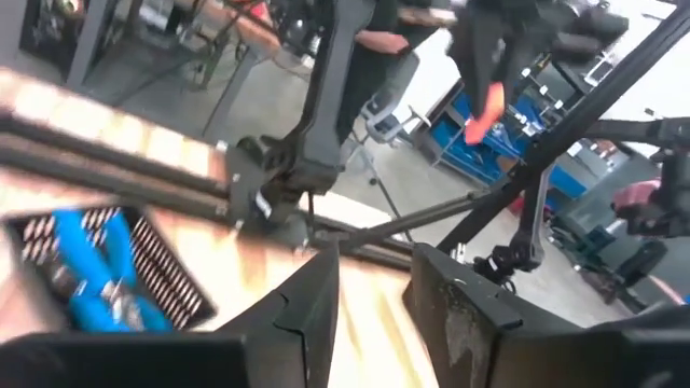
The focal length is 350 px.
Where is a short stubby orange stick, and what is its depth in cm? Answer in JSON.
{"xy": [478, 125], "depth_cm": 28.9}
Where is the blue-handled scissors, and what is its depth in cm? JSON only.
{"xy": [109, 310], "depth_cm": 28.1}
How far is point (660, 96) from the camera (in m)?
3.885
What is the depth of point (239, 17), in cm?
145.5
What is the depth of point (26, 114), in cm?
41.5
